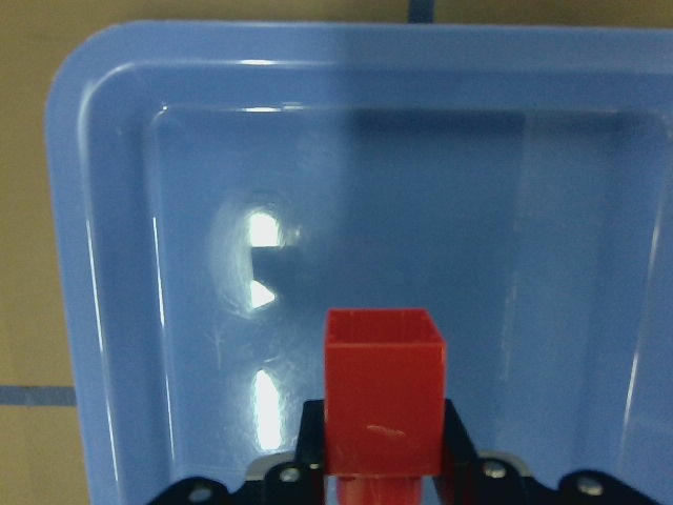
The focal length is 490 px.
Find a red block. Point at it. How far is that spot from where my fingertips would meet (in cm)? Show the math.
Where the fingertips would meet: at (377, 429), depth ~ 16.0 cm
Red block: at (382, 399), depth ~ 12.5 cm
Forward = object depth - fingertip depth = 12.5 - 16.0 = -3.5 cm
Right of the fingertips ~ -0.1 cm
Down from the fingertips ~ -2.0 cm
Straight-line distance = sqrt(forward**2 + right**2 + down**2) = sqrt((-3.5)**2 + (-0.1)**2 + (-2.0)**2) = 4.0 cm
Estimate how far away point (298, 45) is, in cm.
16.9
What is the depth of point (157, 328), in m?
0.211
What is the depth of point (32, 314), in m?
0.210
